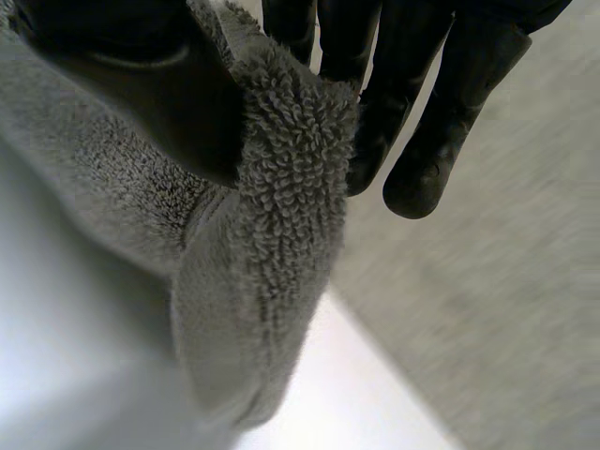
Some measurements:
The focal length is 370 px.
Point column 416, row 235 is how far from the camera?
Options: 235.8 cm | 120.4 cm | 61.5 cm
61.5 cm
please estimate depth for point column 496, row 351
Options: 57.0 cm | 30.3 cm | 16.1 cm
57.0 cm
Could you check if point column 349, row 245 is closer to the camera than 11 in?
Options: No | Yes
No
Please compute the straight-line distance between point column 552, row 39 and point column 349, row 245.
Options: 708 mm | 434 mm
434 mm
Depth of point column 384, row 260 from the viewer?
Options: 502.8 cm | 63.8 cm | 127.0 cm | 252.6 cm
63.8 cm
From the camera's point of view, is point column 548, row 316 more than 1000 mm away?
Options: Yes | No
No
